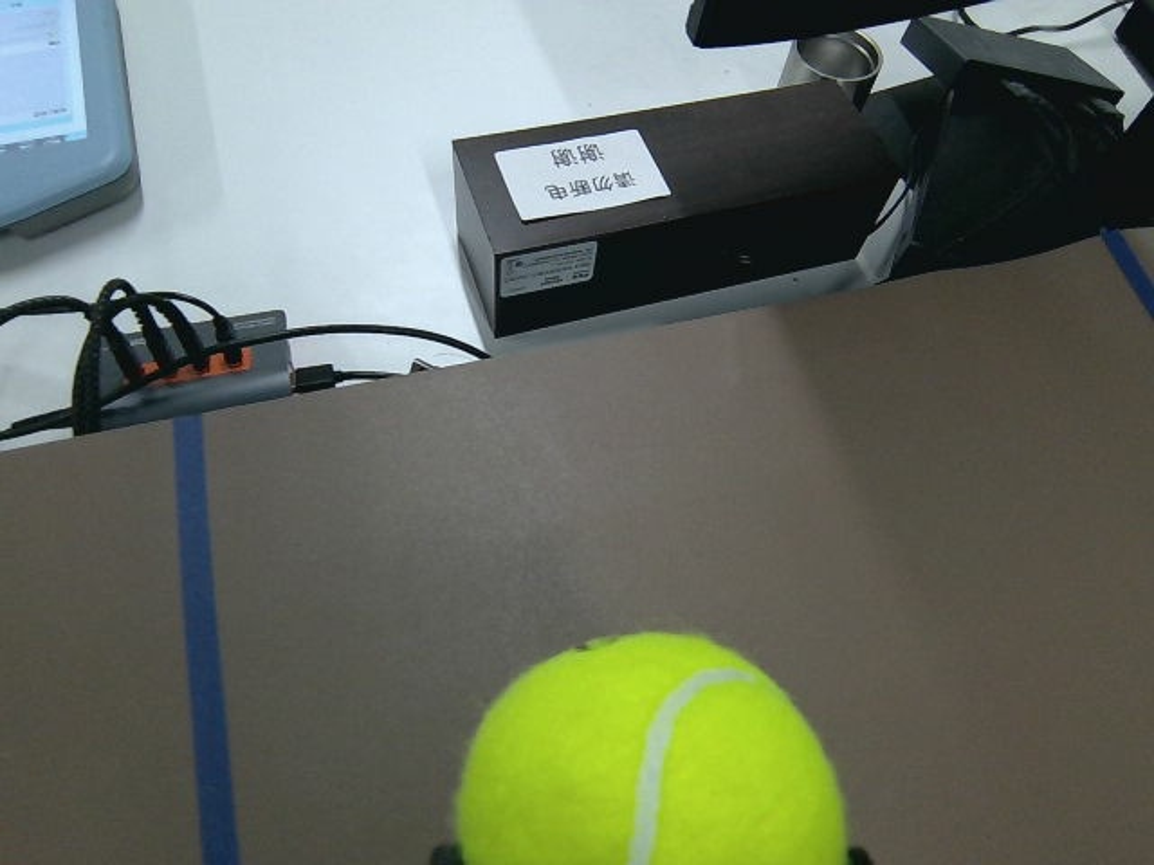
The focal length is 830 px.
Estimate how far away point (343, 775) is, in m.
0.249
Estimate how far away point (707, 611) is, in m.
0.283
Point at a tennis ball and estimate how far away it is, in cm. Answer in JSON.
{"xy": [642, 748], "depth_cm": 12.4}
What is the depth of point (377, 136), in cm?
51.7
